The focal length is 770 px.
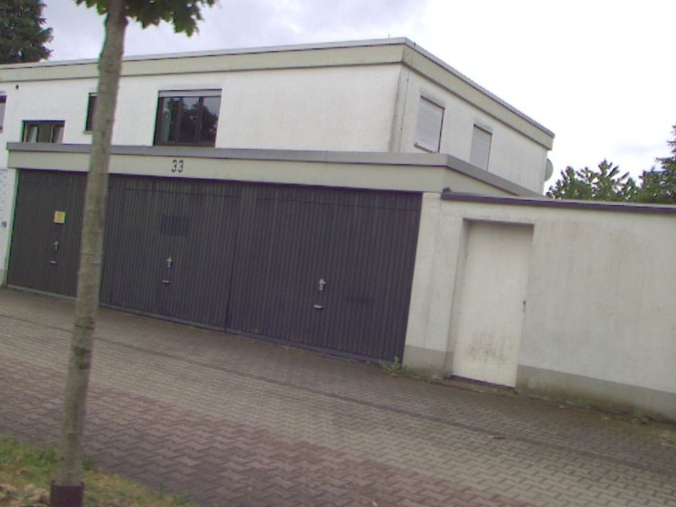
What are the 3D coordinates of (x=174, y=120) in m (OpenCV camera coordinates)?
(-5.05, -3.98, 24.09)

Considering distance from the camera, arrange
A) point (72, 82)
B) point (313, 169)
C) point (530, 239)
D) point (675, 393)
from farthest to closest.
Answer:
point (72, 82), point (313, 169), point (530, 239), point (675, 393)

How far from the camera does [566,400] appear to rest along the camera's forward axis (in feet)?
29.3

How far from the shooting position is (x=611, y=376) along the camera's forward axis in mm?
8688

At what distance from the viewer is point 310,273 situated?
1129 centimetres

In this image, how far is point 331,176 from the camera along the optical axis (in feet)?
36.4

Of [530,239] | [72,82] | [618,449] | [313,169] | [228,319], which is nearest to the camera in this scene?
[618,449]

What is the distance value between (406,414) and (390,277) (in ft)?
11.2

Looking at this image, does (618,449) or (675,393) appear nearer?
(618,449)

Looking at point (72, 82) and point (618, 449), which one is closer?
point (618, 449)

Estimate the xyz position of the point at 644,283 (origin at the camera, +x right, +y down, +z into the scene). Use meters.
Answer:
(3.45, 0.33, 8.55)

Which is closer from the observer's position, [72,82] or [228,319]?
[228,319]

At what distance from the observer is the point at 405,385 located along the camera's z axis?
9.04 metres

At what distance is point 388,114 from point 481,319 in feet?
29.5

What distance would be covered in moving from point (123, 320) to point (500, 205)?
6343mm

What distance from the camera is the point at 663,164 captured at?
35.0 metres

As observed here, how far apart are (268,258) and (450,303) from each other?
3.17 meters

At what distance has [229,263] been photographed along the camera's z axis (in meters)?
12.2

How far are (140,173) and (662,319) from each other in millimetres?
8862

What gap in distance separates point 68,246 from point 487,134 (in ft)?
40.7

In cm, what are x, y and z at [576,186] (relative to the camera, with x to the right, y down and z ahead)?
(1369, -370, 4390)

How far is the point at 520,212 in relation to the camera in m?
9.46

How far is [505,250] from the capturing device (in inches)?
385
